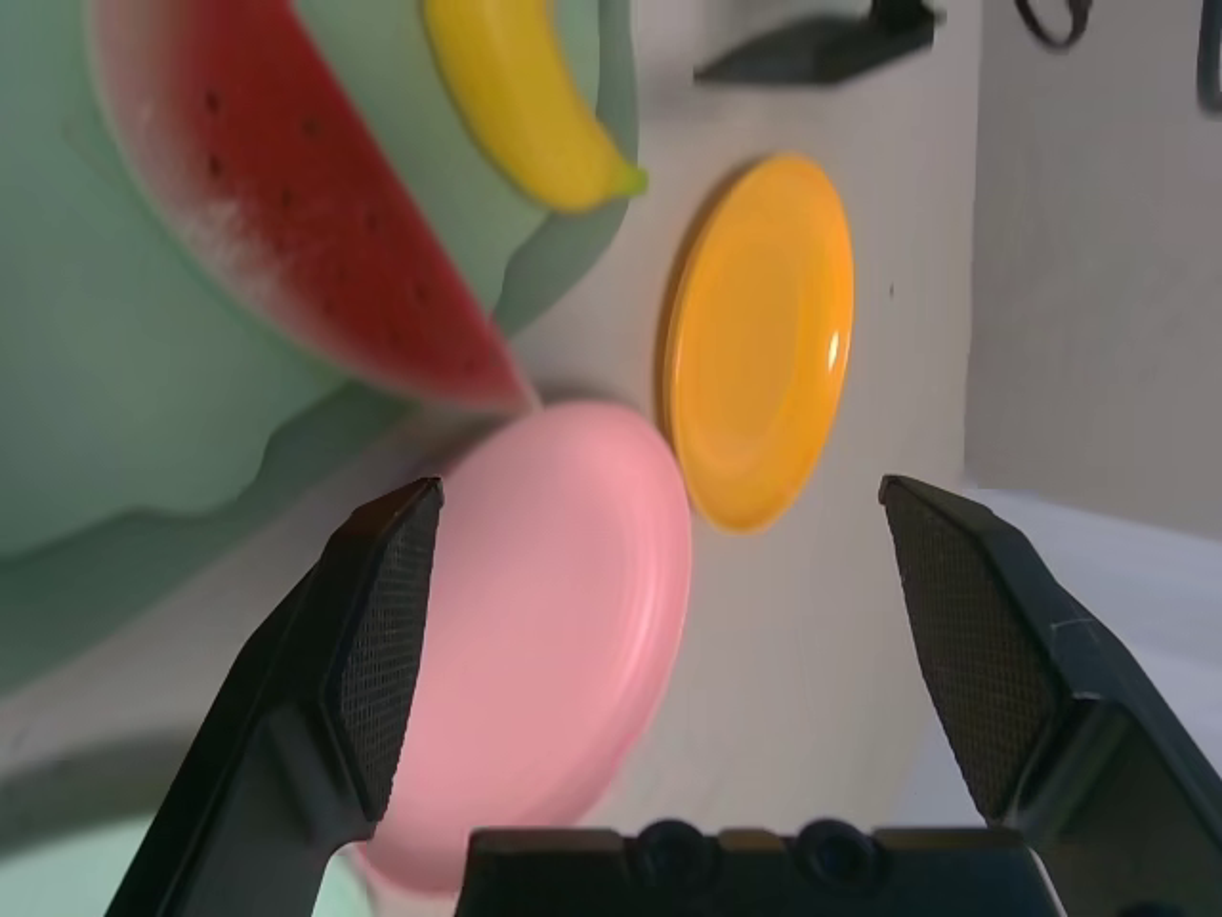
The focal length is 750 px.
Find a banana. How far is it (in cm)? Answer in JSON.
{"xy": [499, 52], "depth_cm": 21.3}
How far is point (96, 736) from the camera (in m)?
0.181
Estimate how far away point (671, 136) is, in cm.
31.0
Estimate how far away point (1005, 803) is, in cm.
8.7
